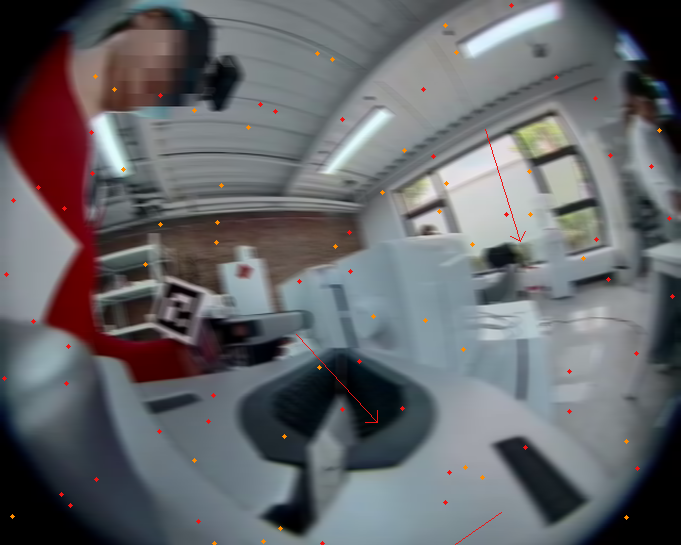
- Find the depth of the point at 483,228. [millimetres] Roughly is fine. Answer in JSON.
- {"estimate_mm": 2121}
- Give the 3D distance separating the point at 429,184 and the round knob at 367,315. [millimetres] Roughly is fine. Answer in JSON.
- {"estimate_mm": 3459}
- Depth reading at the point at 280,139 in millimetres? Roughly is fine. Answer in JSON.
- {"estimate_mm": 1627}
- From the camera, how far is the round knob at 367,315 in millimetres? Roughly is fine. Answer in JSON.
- {"estimate_mm": 145}
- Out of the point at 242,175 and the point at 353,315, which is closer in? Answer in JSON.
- {"estimate": "point at 353,315"}
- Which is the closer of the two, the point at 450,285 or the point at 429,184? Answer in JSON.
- {"estimate": "point at 450,285"}
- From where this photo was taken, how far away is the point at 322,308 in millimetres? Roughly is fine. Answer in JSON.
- {"estimate_mm": 187}
